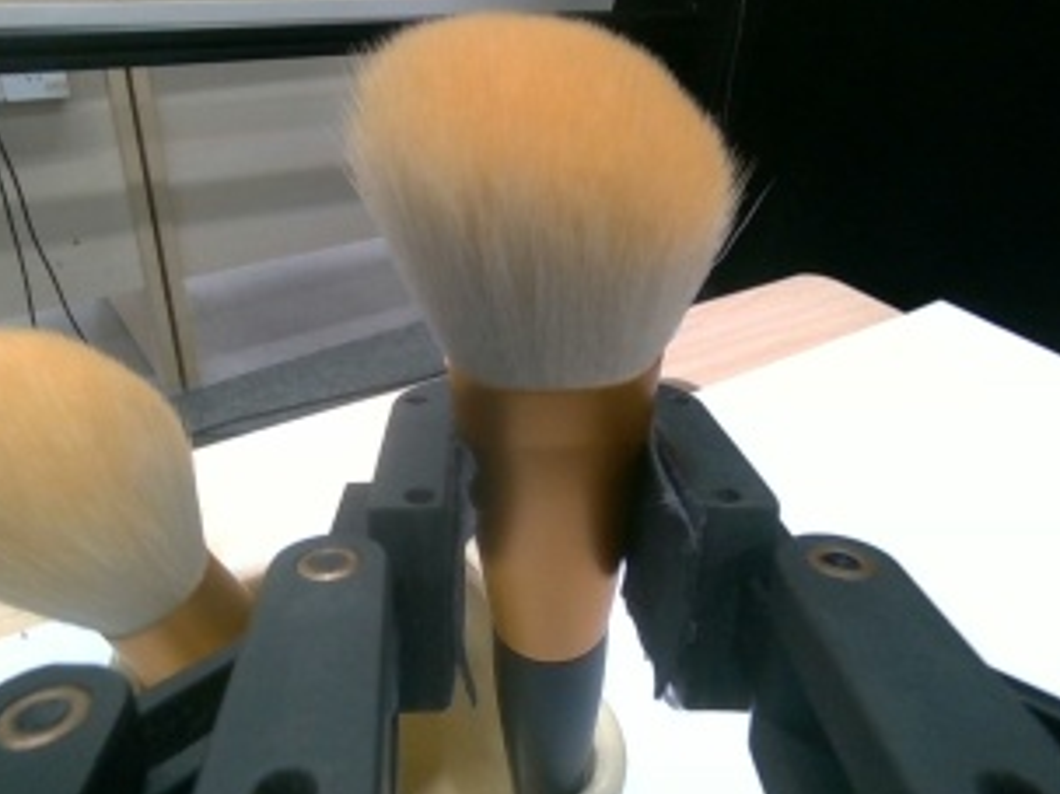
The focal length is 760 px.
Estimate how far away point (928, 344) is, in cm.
49.7
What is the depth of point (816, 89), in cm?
120.9
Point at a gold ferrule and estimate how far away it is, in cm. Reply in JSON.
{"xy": [554, 438], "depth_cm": 8.3}
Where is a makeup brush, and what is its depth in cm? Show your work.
Position in the image: (29, 438)
Edge pixels: (9, 603), (138, 379)
Span in the image = sqrt((138 - 9)^2 + (603 - 379)^2) = 258 px
True span: about 3.9 cm
Depth = focal length * true span / span in the image = 760 * 3.9 / 258 = 11.5 cm
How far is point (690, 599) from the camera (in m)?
0.075
